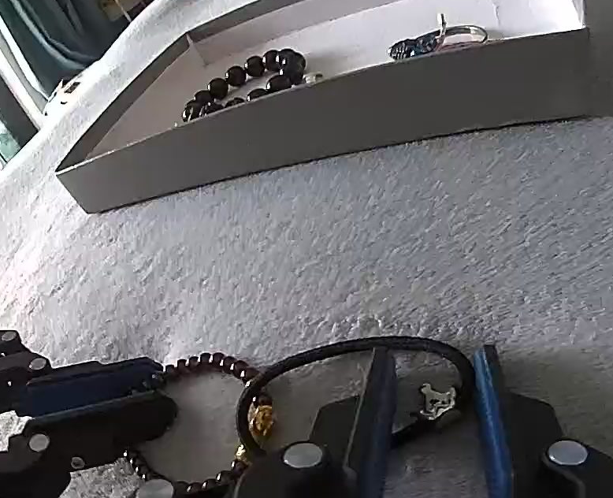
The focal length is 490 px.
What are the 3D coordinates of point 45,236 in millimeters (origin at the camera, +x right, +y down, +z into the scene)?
(-192, -8, 316)

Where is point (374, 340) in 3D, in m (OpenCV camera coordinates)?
(0.018, 0.025, 0.131)

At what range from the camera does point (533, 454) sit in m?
0.072

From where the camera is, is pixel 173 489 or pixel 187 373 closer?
pixel 173 489

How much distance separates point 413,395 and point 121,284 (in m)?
0.155

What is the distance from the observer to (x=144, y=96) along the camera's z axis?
34.6cm

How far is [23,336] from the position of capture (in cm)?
23.9

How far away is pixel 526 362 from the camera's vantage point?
0.108 meters

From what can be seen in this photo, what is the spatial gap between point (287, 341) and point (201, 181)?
4.68 inches

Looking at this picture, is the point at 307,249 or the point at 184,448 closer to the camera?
the point at 184,448

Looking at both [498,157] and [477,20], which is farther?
[477,20]

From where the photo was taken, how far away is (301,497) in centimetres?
6.9

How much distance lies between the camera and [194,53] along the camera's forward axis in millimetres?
394

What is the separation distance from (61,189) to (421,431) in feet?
1.174

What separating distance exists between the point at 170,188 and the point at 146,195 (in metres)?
0.020

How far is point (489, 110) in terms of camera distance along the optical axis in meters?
0.167

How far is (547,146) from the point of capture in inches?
6.10

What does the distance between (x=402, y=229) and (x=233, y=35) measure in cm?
29.2

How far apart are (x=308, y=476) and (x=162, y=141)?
18.7 centimetres

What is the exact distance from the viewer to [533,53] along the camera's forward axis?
0.143m

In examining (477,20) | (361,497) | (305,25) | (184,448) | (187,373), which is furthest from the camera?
(305,25)

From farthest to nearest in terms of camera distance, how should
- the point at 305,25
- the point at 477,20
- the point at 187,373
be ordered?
the point at 305,25 > the point at 477,20 > the point at 187,373

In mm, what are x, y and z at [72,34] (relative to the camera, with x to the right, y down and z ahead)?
(-1066, -885, 1774)
